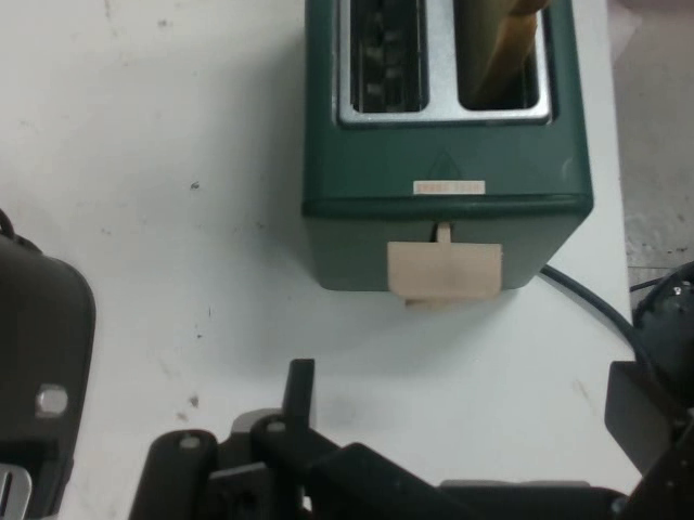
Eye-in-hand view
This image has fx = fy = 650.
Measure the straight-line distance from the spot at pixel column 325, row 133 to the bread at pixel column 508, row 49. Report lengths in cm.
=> 8.8 centimeters
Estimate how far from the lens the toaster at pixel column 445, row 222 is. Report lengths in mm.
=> 292 millimeters
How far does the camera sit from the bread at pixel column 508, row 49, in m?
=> 0.291 meters
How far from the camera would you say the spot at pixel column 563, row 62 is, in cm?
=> 29.6 centimeters
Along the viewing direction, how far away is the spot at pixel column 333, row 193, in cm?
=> 28.6 centimeters
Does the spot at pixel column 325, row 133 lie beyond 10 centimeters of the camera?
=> Yes
